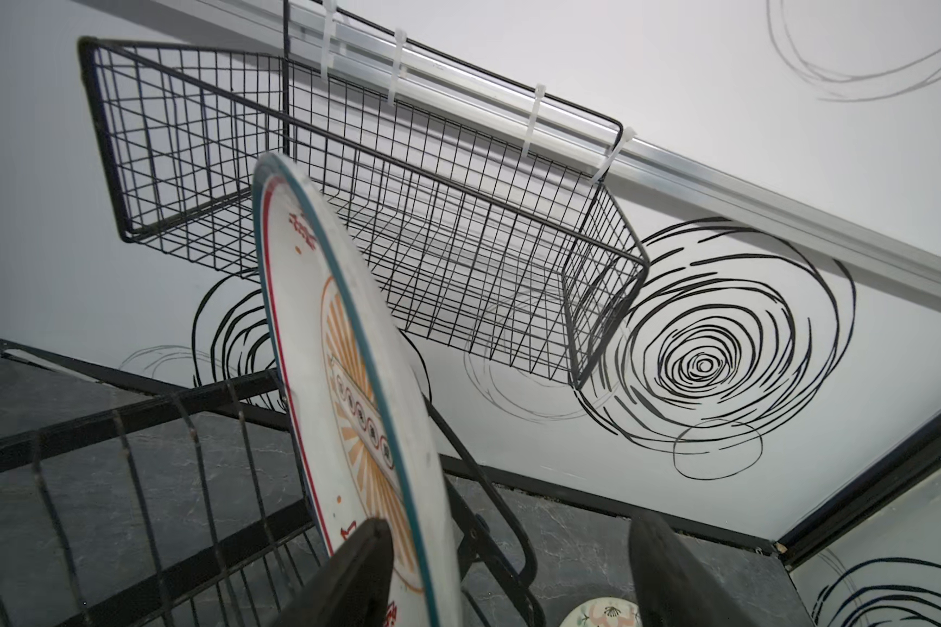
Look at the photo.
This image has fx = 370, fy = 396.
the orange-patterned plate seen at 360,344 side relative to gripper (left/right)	left
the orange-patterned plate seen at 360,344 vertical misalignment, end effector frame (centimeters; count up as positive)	5.1
